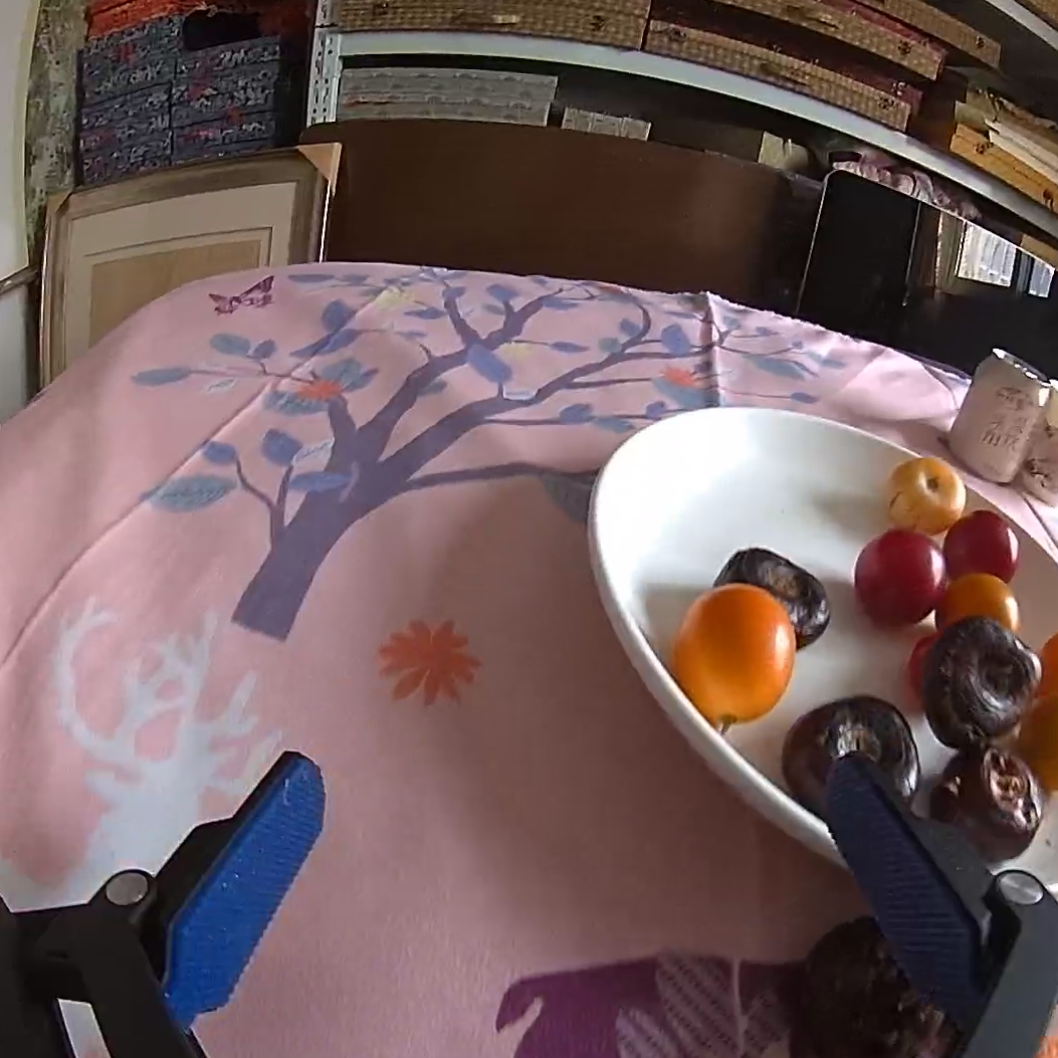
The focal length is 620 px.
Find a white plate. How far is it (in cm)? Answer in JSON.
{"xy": [700, 486], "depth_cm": 26.3}
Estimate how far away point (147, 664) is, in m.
0.17
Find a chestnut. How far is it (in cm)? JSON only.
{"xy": [868, 726], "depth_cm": 16.1}
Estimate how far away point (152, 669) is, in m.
0.17
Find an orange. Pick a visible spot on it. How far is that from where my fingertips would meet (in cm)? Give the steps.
Where the fingertips would meet: pixel (571, 748), depth ≈ 13.1 cm
Orange: pixel (733, 640), depth ≈ 17.0 cm
Ahead = object depth - fingertip depth = 17.0 - 13.1 = 3.9 cm
Right of the fingertips ≈ 4.6 cm
Down from the fingertips ≈ -2.0 cm
Straight-line distance = sqrt(ahead^2 + right^2 + down^2) = sqrt(3.9^2 + 4.6^2 + (-2.0)^2) = 6.4 cm
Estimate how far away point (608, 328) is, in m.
0.43
